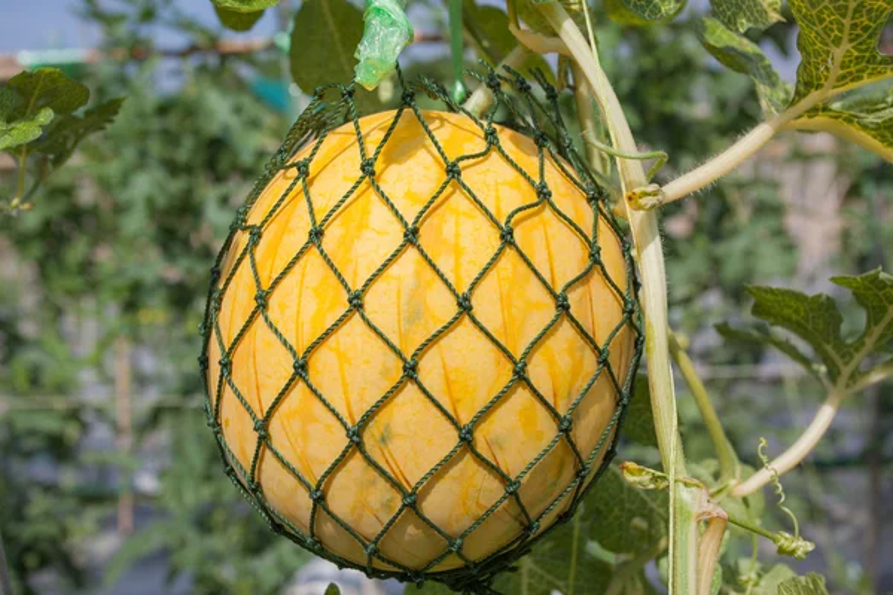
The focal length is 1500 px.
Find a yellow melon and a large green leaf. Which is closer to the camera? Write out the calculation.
Yellow melon: at (408, 348), depth ≈ 59.1 cm
Large green leaf: at (746, 63), depth ≈ 70.9 cm
Compare the depths: 59.1 < 70.9
Answer: yellow melon
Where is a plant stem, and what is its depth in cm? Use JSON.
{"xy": [734, 153], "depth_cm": 64.4}
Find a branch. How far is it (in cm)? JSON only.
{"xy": [707, 414], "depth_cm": 70.1}
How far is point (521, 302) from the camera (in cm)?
59.8
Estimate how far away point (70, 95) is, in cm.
72.3
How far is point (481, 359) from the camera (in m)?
0.591
